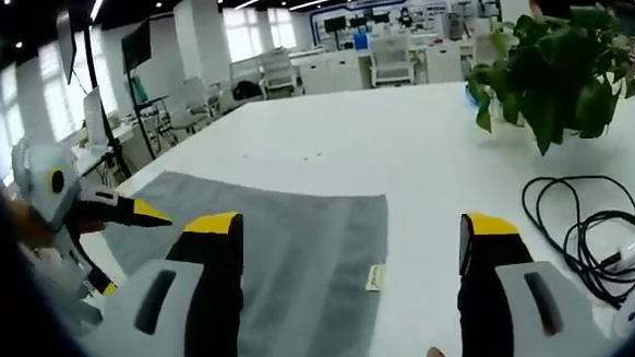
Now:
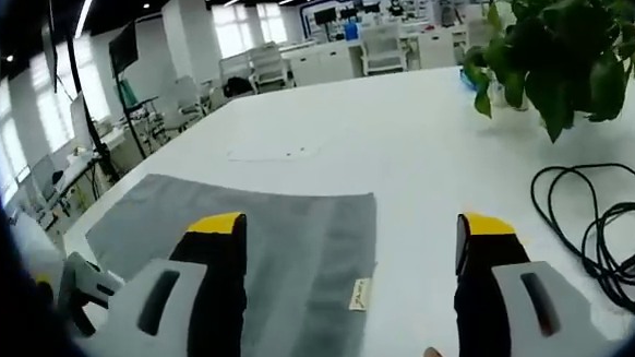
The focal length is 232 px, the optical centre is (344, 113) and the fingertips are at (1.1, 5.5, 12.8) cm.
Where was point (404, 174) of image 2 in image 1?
[411, 179]
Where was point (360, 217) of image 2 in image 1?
[373, 214]
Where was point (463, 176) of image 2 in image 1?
[463, 183]
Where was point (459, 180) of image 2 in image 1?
[460, 187]
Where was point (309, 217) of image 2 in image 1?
[328, 214]
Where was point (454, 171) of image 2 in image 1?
[455, 179]
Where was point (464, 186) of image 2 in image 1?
[463, 191]
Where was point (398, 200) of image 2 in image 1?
[406, 201]
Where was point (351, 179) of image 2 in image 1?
[363, 182]
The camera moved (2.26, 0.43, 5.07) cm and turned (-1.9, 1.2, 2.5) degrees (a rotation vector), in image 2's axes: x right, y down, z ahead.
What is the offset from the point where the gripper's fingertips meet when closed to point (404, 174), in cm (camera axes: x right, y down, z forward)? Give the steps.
Same point in image 1: (411, 179)
Lens distortion: small
Without the rotation = (411, 179) rotated by (1.9, -1.2, -2.5) degrees = (408, 168)
Shift in y = 168 - 174 = -6 px, too small to triangulate
Estimated depth ~ 36.2 cm
Right of the camera ~ 9.7 cm
Down from the camera ~ 9.8 cm
Offset = (right, down, depth) - fingertips = (9.7, 9.8, 36.2) - (1.1, 5.5, 12.8) = (8.6, 4.3, 23.4) cm
Would the fingertips close on that exact spot? no
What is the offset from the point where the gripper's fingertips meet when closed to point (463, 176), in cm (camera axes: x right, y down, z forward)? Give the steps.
Same point in image 1: (463, 183)
Lens distortion: too large to triangulate
Estimated depth ~ 31.8 cm
Right of the camera ~ 18.4 cm
Down from the camera ~ 9.7 cm
Offset = (right, down, depth) - fingertips = (18.4, 9.7, 31.8) - (1.1, 5.5, 12.8) = (17.3, 4.2, 19.0) cm
Would the fingertips close on that exact spot? no
